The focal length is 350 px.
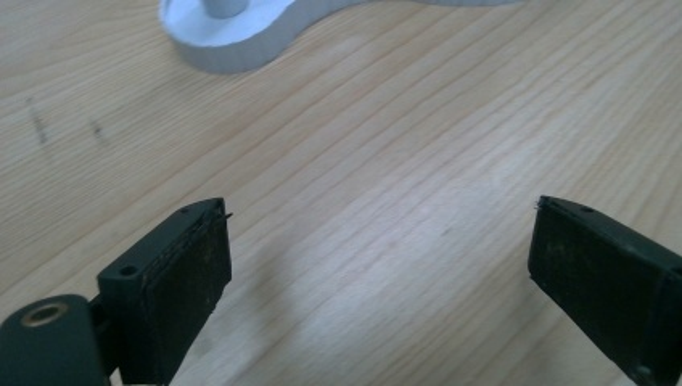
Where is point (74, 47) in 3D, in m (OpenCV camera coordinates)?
(-0.128, -0.070, 0.167)

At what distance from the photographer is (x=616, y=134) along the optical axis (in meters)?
0.126

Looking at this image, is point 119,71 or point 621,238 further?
point 119,71

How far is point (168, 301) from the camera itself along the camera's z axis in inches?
2.60

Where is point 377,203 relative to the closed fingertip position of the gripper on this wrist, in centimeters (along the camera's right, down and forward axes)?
(0.3, -0.4, 0.9)

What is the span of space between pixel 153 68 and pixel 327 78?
0.080 m

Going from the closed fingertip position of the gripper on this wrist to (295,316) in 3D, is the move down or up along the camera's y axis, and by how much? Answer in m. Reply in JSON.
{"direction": "down", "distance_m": 0.031}

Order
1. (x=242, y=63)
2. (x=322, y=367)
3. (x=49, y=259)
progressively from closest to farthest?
(x=322, y=367)
(x=49, y=259)
(x=242, y=63)

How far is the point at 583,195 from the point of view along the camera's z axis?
118 millimetres

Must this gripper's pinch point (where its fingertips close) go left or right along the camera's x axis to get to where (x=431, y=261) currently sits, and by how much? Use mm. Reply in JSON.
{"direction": "right", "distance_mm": 20}

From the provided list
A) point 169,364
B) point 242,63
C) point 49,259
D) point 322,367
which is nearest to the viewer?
point 169,364

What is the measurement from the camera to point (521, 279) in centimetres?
10.8

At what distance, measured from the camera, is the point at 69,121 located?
0.486ft

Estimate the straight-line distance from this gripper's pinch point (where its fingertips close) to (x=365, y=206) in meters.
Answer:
0.009

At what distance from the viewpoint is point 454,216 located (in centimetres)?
11.8

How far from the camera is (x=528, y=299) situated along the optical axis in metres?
0.106

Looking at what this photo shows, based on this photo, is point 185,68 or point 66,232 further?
point 185,68

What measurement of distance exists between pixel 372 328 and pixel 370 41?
0.119 m

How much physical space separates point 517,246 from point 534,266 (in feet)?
0.038

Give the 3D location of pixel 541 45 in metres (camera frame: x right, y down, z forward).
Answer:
(0.084, -0.062, 0.145)

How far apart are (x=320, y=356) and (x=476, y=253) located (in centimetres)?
5.8

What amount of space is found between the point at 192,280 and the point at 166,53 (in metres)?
0.129

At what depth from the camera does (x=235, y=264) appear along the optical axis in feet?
0.384

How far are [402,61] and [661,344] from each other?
0.123 meters

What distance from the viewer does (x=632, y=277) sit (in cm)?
6.4

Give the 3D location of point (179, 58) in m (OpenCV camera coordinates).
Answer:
(-0.074, -0.061, 0.158)

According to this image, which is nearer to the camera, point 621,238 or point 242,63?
point 621,238
